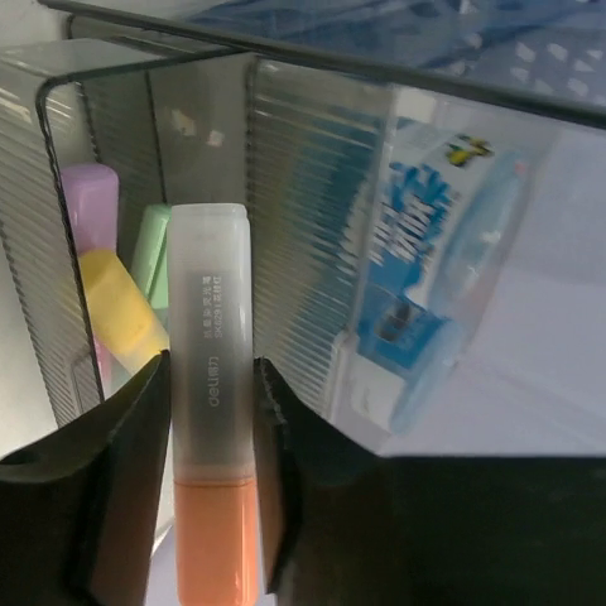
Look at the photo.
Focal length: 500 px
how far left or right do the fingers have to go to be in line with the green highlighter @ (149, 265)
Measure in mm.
Maybe 29 millimetres left.
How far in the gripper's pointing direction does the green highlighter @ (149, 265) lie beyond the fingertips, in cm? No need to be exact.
The green highlighter @ (149, 265): 7 centimetres.
